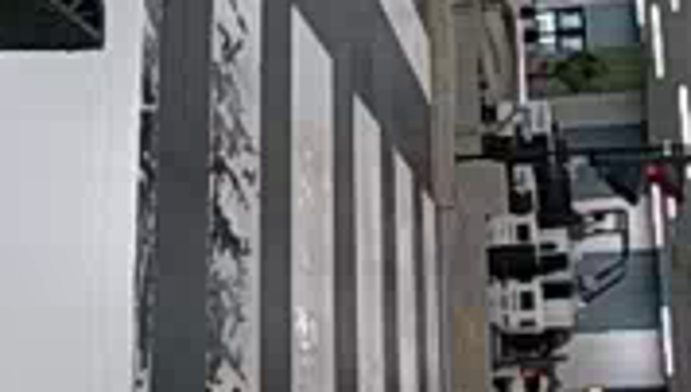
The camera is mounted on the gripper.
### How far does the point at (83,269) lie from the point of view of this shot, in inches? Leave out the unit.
21.7

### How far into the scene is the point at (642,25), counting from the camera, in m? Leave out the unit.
13.536

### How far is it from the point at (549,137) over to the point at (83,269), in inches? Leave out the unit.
365.2

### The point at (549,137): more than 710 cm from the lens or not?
Yep.

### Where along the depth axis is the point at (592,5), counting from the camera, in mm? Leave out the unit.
13923

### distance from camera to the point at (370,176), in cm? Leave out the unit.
463.7

